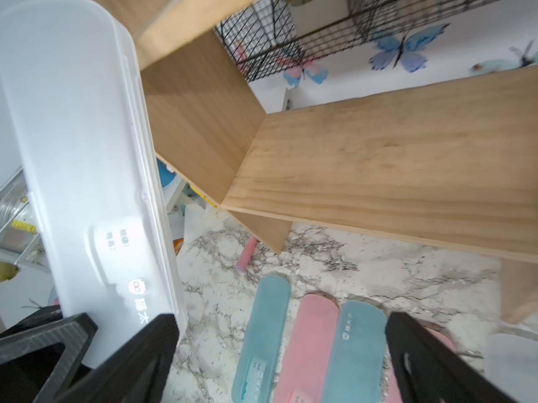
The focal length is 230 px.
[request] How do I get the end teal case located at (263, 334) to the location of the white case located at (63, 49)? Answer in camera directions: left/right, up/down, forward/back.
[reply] 10.0 cm left; 33.4 cm up; 32.1 cm back
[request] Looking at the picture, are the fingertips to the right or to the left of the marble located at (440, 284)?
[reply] left
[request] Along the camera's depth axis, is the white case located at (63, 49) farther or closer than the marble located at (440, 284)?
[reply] closer
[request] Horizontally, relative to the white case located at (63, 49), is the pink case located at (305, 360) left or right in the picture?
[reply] right
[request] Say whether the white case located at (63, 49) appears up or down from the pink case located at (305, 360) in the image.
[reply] up
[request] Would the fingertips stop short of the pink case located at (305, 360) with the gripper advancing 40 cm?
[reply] nope
